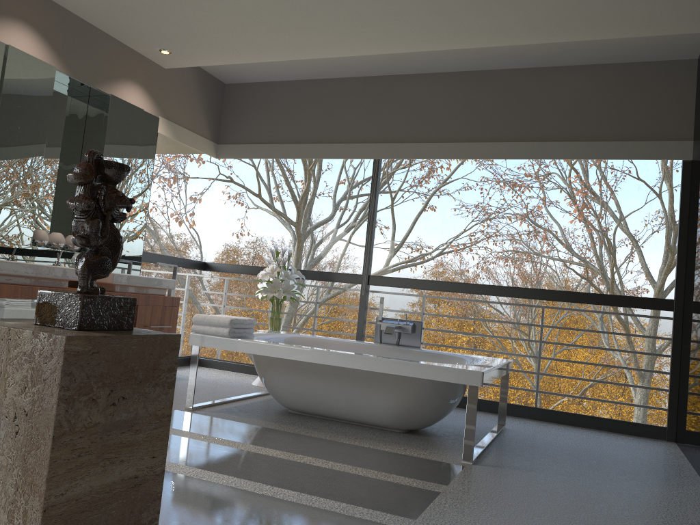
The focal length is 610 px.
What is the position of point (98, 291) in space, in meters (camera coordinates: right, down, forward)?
(-0.52, 0.07, 1.26)

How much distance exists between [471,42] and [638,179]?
13.4 m

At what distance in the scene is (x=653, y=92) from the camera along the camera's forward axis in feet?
16.1

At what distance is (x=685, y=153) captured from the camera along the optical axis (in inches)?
187

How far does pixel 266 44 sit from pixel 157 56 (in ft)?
3.72

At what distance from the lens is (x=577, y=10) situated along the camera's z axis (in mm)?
3837

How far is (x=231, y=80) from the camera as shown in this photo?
6359mm

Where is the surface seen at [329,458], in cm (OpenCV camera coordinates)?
(-11, 104, 313)

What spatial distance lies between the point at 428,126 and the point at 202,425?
3369 mm

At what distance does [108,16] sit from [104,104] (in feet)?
2.35

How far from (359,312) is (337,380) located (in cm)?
179

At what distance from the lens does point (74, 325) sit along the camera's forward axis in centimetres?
120

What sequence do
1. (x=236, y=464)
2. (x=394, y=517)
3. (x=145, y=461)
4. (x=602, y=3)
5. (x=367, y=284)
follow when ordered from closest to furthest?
1. (x=145, y=461)
2. (x=394, y=517)
3. (x=236, y=464)
4. (x=602, y=3)
5. (x=367, y=284)

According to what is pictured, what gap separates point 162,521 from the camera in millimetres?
2076

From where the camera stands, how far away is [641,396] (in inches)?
668

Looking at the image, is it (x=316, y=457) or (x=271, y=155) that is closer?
(x=316, y=457)

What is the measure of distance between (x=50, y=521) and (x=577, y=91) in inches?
200

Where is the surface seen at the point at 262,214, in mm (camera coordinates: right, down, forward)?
(-1222, -591, 8501)

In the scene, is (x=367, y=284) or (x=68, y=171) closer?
(x=68, y=171)

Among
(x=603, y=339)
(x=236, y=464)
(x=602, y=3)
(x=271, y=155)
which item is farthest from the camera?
(x=603, y=339)

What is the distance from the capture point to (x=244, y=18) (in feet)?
14.5

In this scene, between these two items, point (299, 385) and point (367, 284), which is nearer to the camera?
point (299, 385)

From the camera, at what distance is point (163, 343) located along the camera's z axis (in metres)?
1.32
